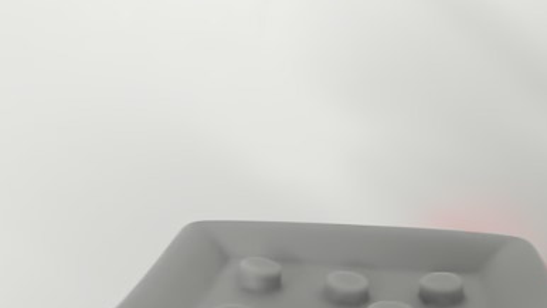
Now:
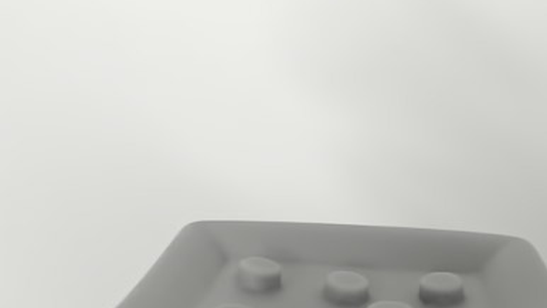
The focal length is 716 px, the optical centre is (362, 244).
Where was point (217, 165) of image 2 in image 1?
[117, 60]
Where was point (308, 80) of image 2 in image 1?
out of view
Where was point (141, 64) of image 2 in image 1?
out of view
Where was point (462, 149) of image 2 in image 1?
[357, 34]
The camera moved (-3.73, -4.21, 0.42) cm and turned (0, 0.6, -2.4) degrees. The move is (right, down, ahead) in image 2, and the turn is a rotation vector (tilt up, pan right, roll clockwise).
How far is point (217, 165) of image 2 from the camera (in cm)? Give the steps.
Match in image 1: (117, 60)
Lens distortion: small
Corrected for the turn = (117, 60) rotated by (0, -0.6, 2.4) degrees = (117, 49)
Disparity in y = 49 - 165 = -116 px
Pixels from centre = 49 - 244 = -195 px
Depth = (focal length · move down - pixels from centre · move ahead) / disparity = (716 · (-4.21) - (-195) · 0.42) / (-116) = (-3014.36 - (-81.9)) / (-116) = -2932.46 / (-116) = 25.3 cm
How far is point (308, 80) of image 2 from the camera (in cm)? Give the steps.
Match in image 1: out of view, so can't triangulate
Depth ≈ 24.9 cm
